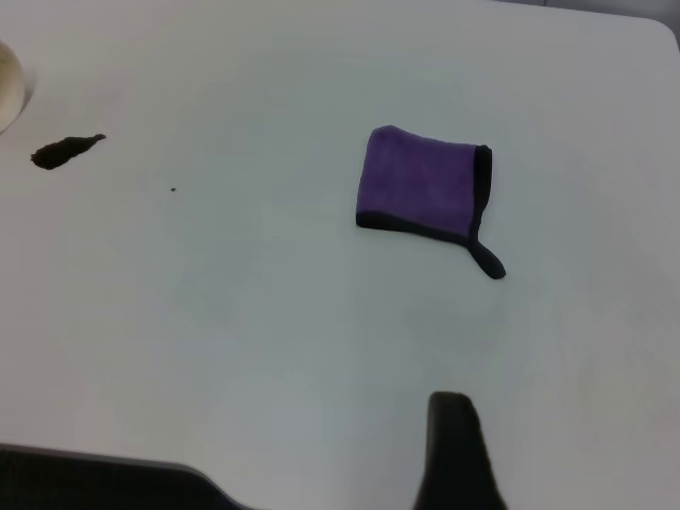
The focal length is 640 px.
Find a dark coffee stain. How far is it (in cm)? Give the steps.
Pixel: (65, 151)
Opposite edges: (36, 164), (96, 134)
Apparent size = sqrt((96 - 36)^2 + (164 - 134)^2) = 67 px
Real size ≈ 6.2 cm
Depth = focal length * real size / apparent size = 640 * 6.2 / 67 = 59.2 cm
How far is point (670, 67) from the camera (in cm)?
71.1
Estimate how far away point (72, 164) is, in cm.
60.3
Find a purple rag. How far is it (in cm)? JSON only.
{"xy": [419, 183], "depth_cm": 58.8}
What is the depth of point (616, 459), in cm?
47.2
